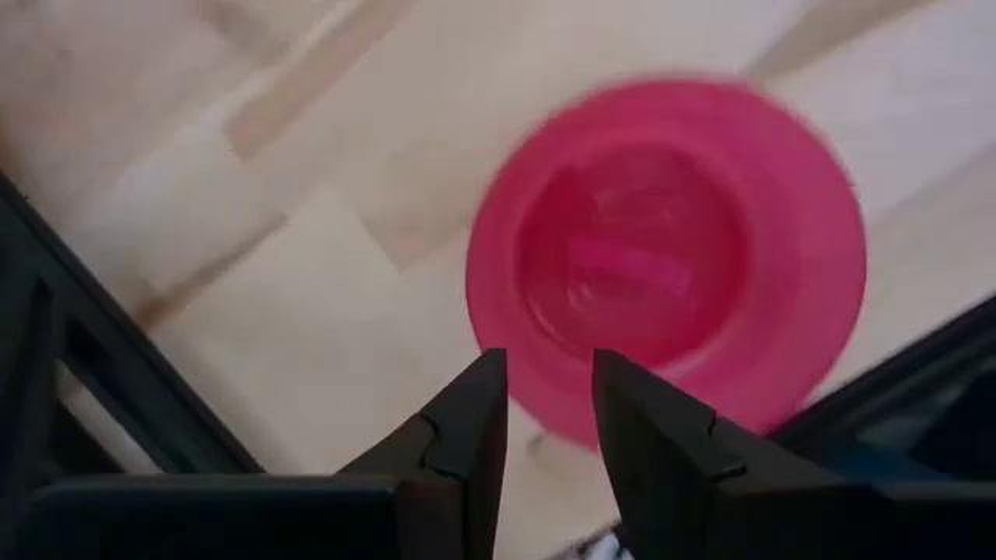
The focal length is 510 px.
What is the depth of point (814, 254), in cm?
19.8
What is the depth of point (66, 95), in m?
0.20
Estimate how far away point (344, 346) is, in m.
0.22
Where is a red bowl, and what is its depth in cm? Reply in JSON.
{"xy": [669, 235], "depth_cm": 20.2}
